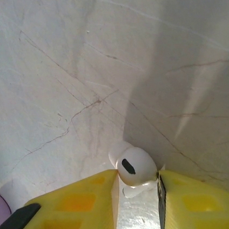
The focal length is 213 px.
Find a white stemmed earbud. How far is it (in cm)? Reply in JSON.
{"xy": [136, 169], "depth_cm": 8.4}
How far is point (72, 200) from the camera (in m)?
0.07
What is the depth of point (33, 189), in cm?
18.8
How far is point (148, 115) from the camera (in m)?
0.09
